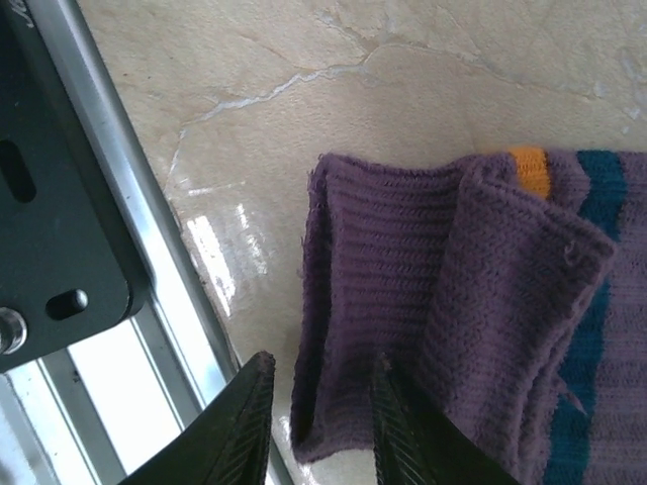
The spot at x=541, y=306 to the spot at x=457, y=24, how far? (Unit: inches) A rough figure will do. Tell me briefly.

Around 3 inches.

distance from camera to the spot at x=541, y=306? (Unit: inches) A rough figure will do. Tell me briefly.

The camera is 3 inches from the spot at x=541, y=306.

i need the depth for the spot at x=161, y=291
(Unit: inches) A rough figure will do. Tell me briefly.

Approximately 4 inches.

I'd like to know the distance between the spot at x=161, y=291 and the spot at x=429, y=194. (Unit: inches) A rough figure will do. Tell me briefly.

It comes to 3 inches.

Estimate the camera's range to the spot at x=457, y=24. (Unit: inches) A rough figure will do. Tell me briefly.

Roughly 4 inches.

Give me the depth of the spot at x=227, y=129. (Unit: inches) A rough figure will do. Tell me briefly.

The spot at x=227, y=129 sits about 4 inches away.

